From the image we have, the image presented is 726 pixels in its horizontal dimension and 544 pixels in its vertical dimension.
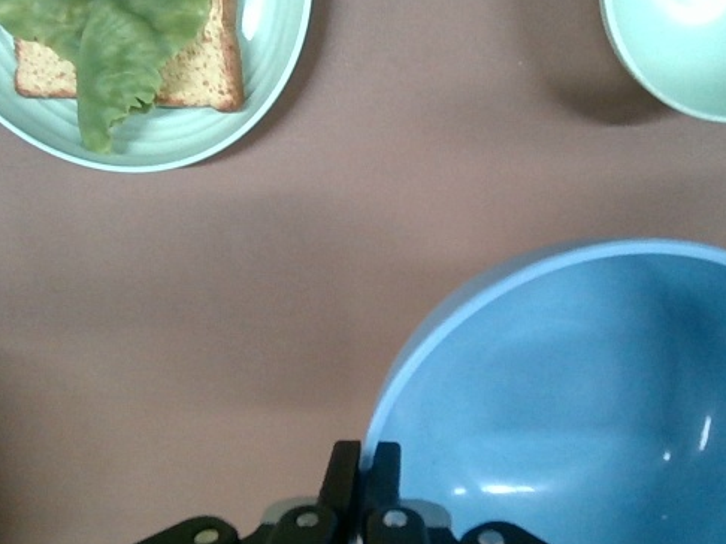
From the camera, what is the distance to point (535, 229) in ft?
1.096

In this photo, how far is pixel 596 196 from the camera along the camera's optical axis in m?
0.326

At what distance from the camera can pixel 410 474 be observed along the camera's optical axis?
18.1 cm

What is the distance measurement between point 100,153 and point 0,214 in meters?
0.094

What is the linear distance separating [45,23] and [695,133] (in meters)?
0.344

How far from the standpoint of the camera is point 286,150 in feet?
1.093

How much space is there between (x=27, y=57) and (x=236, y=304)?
0.169m

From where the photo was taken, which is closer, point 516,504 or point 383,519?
point 383,519

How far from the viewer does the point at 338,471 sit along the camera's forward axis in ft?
0.468

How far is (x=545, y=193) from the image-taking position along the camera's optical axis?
0.328 metres

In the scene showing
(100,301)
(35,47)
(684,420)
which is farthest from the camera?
(100,301)

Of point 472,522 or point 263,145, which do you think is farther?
point 263,145

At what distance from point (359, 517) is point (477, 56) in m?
0.251

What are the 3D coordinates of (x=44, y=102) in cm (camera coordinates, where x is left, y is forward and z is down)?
(17.2, 32.4, -9.2)

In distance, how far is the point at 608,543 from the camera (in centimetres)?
18.2

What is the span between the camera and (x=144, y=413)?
396mm

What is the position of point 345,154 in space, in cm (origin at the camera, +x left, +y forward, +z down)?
(0.9, 33.1, -6.7)

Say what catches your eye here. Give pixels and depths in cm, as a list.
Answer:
- blue bowl (620, 422): 18.6 cm
